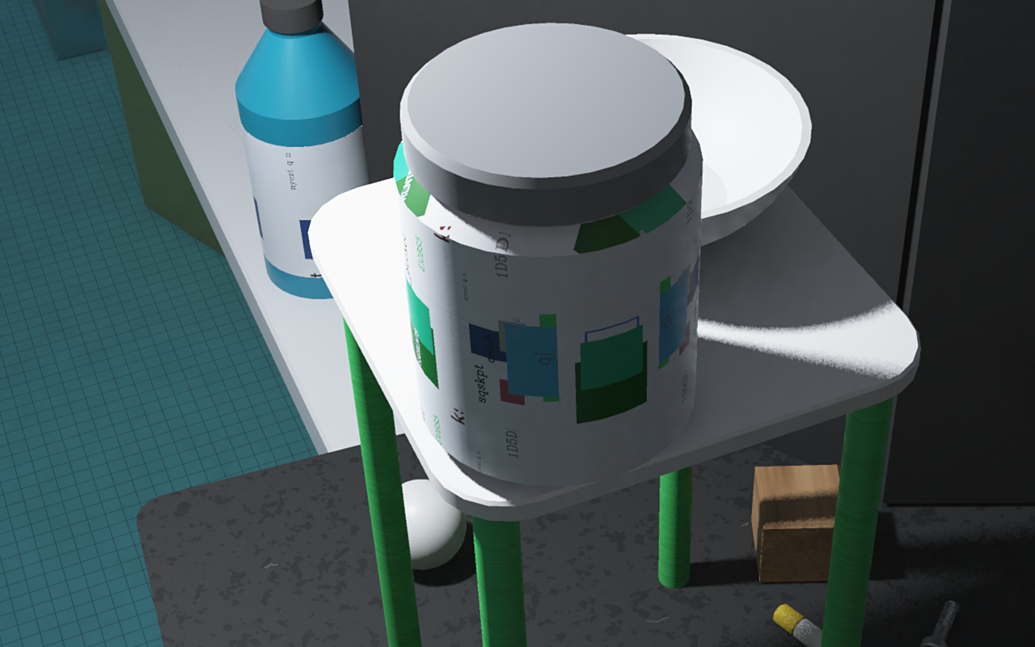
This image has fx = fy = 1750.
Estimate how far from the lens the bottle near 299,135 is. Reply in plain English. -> 86.3 cm, roughly.
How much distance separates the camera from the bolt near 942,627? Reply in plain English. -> 73.6 cm, roughly.
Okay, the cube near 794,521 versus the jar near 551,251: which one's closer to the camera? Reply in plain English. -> I'd say the jar.
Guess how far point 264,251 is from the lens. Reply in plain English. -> The depth is 93.7 cm.
